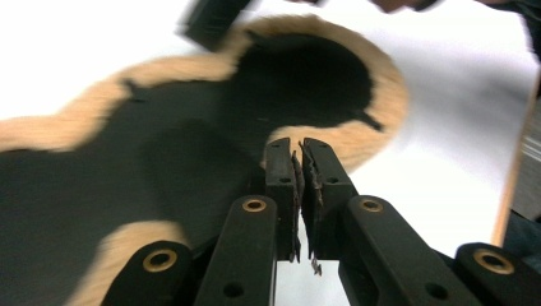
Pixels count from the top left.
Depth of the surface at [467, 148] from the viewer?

about 0.19 m

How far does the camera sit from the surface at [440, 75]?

about 0.23 m

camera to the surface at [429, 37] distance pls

about 0.27 m

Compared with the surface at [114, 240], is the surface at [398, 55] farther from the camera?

yes

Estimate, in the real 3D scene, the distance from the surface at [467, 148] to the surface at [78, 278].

about 0.23 m

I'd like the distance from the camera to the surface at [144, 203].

about 0.14 m

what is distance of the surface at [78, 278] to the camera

about 0.11 m

